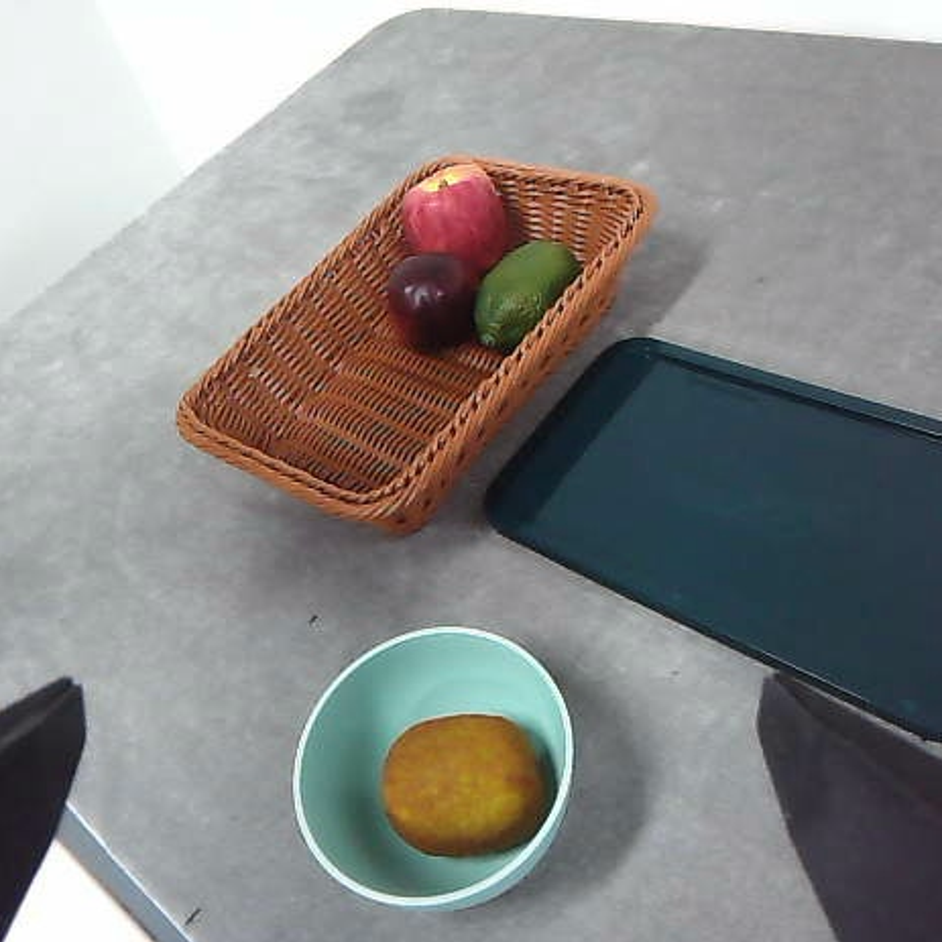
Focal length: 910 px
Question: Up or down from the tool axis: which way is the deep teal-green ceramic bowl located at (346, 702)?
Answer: Go down.

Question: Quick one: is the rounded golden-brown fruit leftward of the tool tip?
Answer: no

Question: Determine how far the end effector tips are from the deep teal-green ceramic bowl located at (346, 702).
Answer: About 31.4 centimeters straight-line.

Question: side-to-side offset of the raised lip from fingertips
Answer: From here, 14.3 centimeters right.

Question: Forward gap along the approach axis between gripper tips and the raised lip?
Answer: Around 27.3 centimeters to go.

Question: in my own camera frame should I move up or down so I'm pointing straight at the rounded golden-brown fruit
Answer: In the picture, down.

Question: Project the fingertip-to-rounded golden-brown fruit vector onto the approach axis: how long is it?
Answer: It's 21.0 centimeters.

